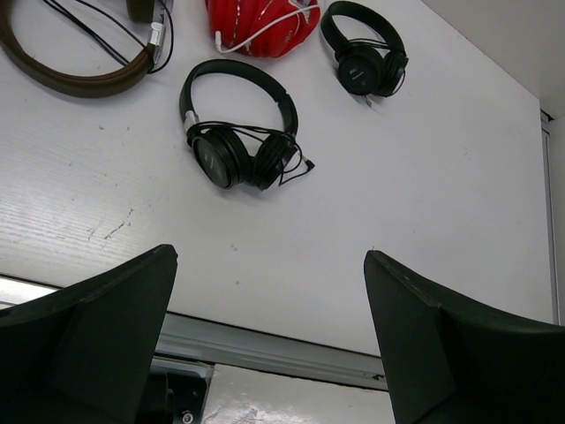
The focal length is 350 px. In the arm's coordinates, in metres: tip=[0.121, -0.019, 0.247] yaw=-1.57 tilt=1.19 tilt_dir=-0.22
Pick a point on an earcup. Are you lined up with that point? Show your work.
Earcup: pixel (277, 149)
Where the gripper would land if lowered vertically: (161, 281)
Error right in the image ~ 0.096 m
Error up in the image ~ 0.142 m
Image right, in the arm's axes = (cos(yaw), sin(yaw)) = (cos(-1.57), sin(-1.57)) = (0.001, -1.000)
Image up, in the arm's axes = (-sin(yaw), cos(yaw)) = (1.000, 0.001)
Move = error right * image right + error up * image up = 0.096 * (0.001, -1.000) + 0.142 * (1.000, 0.001) = (0.142, -0.096) m
Goal = tip + move = (0.121, -0.019) + (0.142, -0.096) = (0.263, -0.115) m
Length of the move = sqrt(0.142**2 + (-0.096)**2) = 0.171 m
Lined up (within 0.02 m)? 0.171 >= 0.02, so no
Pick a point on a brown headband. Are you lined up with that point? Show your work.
Brown headband: pixel (102, 86)
Where the gripper would land if lowered vertically: (161, 281)
Error right in the image ~ -0.080 m
Error up in the image ~ 0.186 m
Image right, in the arm's axes = (cos(yaw), sin(yaw)) = (cos(-1.57), sin(-1.57)) = (0.001, -1.000)
Image up, in the arm's axes = (-sin(yaw), cos(yaw)) = (1.000, 0.001)
Move = error right * image right + error up * image up = -0.080 * (0.001, -1.000) + 0.186 * (1.000, 0.001) = (0.186, 0.080) m
Goal = tip + move = (0.121, -0.019) + (0.186, 0.080) = (0.307, 0.061) m
Length of the move = sqrt(0.186**2 + 0.080**2) = 0.202 m
Lined up (within 0.02 m)? 0.202 >= 0.02, so no
